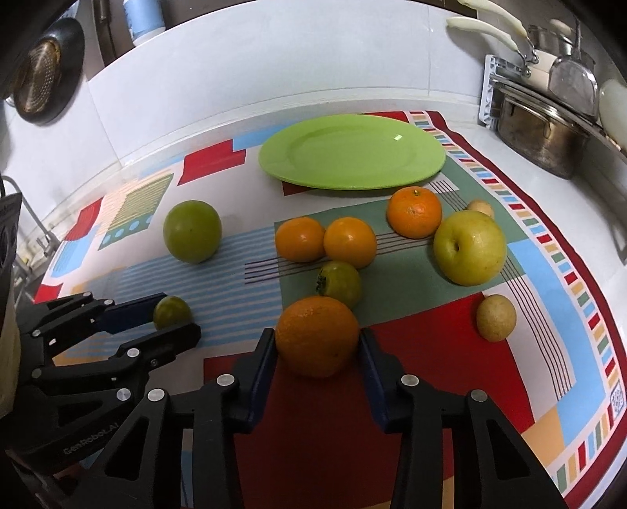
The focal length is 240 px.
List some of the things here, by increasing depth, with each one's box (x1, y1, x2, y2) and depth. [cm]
yellow-green apple: [433, 210, 507, 286], 11.7 cm
green tomato: [316, 261, 362, 308], 13.0 cm
green tomato: [163, 200, 222, 264], 15.6 cm
green plate: [259, 114, 446, 190], 26.7 cm

